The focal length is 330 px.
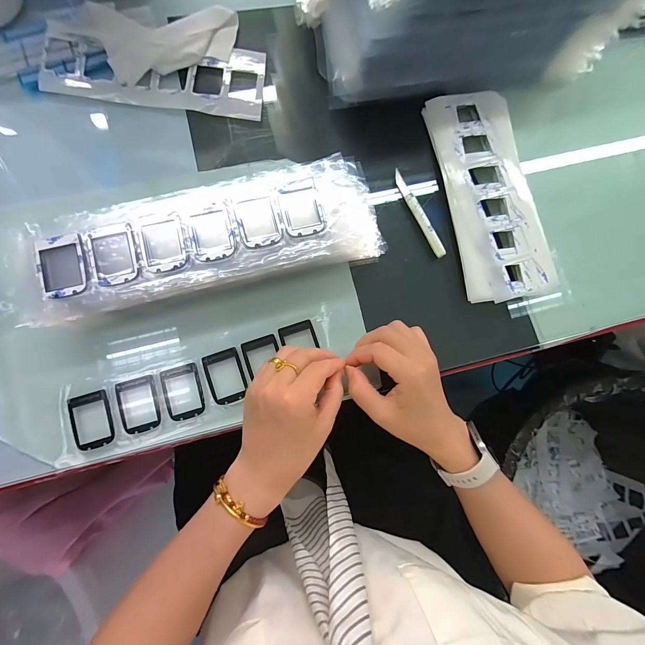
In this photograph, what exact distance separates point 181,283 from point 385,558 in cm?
29.0

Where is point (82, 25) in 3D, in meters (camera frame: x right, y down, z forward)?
(-0.261, -0.323, 0.354)

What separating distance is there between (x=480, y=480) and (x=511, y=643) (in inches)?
4.35

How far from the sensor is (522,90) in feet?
1.327

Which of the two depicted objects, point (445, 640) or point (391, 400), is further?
point (391, 400)

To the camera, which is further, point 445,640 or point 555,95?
point 555,95

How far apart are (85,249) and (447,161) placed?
1.210 ft

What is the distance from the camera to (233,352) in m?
0.328

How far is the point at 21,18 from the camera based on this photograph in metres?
0.368

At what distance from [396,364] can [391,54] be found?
1.018ft

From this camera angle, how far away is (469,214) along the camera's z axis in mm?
351

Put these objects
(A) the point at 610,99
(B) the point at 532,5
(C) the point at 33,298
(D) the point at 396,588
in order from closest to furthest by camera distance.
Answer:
(D) the point at 396,588
(C) the point at 33,298
(B) the point at 532,5
(A) the point at 610,99

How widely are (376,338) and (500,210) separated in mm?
217

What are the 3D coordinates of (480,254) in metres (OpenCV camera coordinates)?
(0.168, -0.072, 0.346)

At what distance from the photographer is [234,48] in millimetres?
376

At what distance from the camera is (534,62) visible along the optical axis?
0.375m

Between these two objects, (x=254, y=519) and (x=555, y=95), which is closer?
(x=254, y=519)

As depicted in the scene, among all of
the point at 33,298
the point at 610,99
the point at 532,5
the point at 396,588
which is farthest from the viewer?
the point at 610,99

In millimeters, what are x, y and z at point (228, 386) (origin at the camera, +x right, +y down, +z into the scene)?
(-93, 64, 321)

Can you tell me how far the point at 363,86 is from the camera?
0.355 m

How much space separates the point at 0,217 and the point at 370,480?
537 millimetres

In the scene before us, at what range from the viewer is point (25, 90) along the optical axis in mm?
354

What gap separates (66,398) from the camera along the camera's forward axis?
0.304 metres
